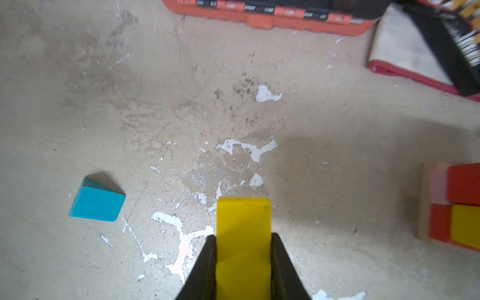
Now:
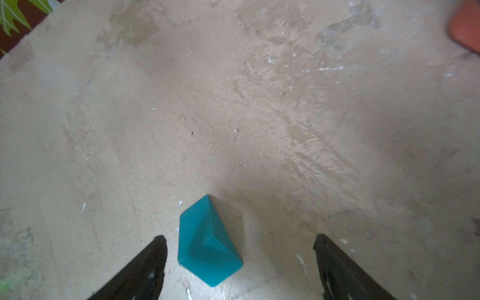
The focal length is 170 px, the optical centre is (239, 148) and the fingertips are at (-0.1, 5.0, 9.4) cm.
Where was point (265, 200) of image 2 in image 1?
[121, 153]
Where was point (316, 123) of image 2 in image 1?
[128, 93]
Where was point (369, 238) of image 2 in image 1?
[179, 132]
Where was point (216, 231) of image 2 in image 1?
[100, 188]
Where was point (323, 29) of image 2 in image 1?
[107, 37]
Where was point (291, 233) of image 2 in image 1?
[142, 159]
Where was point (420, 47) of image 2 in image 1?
[162, 22]
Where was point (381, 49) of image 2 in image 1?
[144, 33]
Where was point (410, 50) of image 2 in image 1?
[158, 26]
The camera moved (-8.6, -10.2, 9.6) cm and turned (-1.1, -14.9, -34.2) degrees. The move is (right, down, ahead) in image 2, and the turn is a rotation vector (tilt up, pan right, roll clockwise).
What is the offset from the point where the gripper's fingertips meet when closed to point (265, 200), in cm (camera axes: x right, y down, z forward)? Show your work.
In image 1: (121, 153)
Lens distortion: small
Corrected for the turn = (121, 153) rotated by (1.1, 14.9, 34.2) degrees = (191, 102)
Shift in y = 102 - 200 = -98 px
Pixels from centre = 102 - 148 = -46 px
Depth = (focal length * move down - pixels from centre * move ahead) / shift = (170 * (-10.2) - (-46) * 9.6) / (-98) = (-1734 - (-441.6)) / (-98) = -1292.4 / (-98) = 13.2 cm
Right of the camera ~ 2.0 cm
Down from the camera ~ 3.7 cm
Offset = (right, down, depth) - fingertips = (2.0, 3.7, 13.2) - (-0.1, 5.0, 9.4) = (2.1, -1.3, 3.8) cm
Between the fingers? no
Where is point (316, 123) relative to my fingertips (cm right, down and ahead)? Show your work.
In image 1: (128, 93)
Lens distortion: small
Corrected for the turn = (128, 93) rotated by (1.1, 14.9, 34.2) degrees = (225, 58)
Shift in x = 225 - 316 = -91 px
Pixels from centre = 225 - 239 = -14 px
Depth = (focal length * move right - pixels from centre * move ahead) / shift = (170 * (-8.6) - (-14) * 9.6) / (-91) = (-1462 - (-134.4)) / (-91) = -1327.6 / (-91) = 14.6 cm
Right of the camera = (x - centre x) * depth / focal length = (316 - 239) * 14.6 / 170 = 6.6 cm
Down from the camera = (y - centre y) * depth / focal length = (123 - 148) * 14.6 / 170 = -2.1 cm
Offset = (right, down, depth) - fingertips = (6.6, -2.1, 14.6) - (-0.1, 5.0, 9.4) = (6.7, -7.1, 5.2) cm
Between the fingers? no
